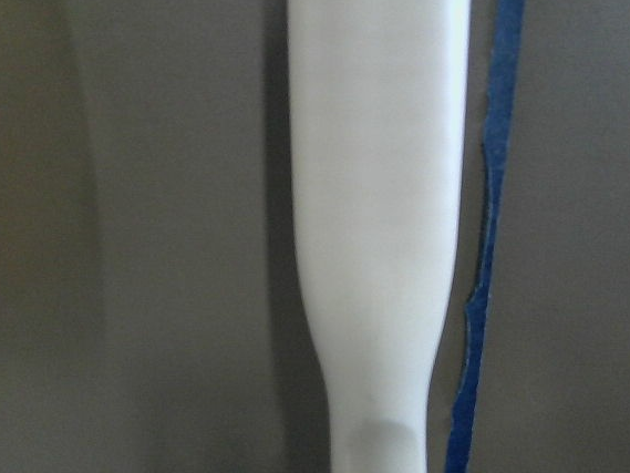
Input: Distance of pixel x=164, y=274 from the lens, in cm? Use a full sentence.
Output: Measured from the camera, pixel x=164, y=274 is 20.5 cm away.
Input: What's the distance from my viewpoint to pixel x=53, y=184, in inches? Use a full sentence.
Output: Pixel x=53, y=184 sits 7.7 in from the camera.
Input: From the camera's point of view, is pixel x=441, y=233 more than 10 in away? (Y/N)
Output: N.
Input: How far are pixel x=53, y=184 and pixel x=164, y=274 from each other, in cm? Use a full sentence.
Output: The distance of pixel x=53, y=184 from pixel x=164, y=274 is about 5.3 cm.
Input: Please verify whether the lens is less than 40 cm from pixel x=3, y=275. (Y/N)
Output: Y.
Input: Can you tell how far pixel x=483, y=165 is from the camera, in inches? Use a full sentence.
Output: Pixel x=483, y=165 lies at roughly 7.5 in from the camera.
